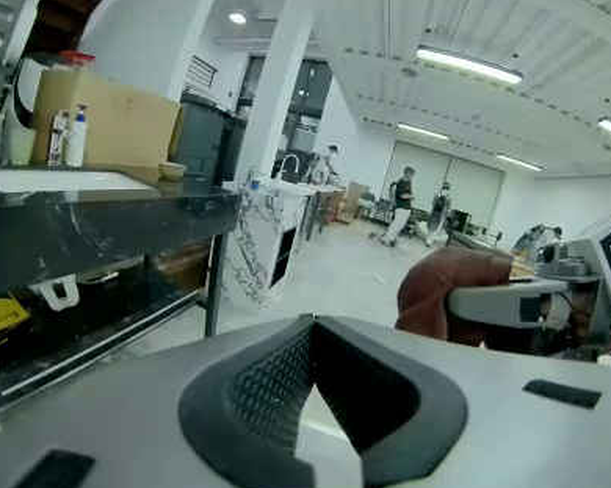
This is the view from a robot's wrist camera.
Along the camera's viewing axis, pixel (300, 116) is 190.4 in out.
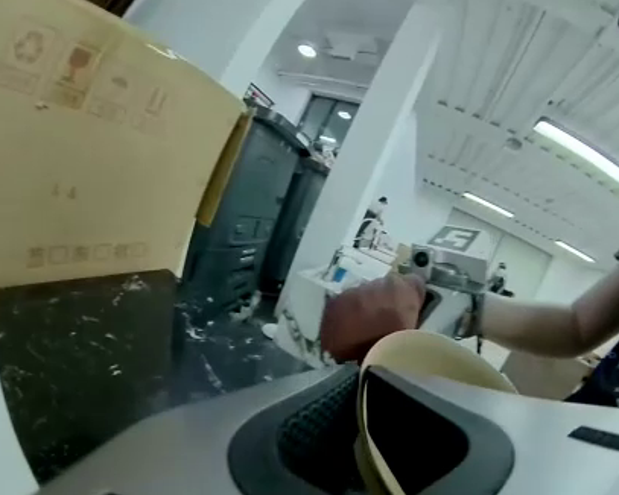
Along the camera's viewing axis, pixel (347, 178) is 50.0 in out.
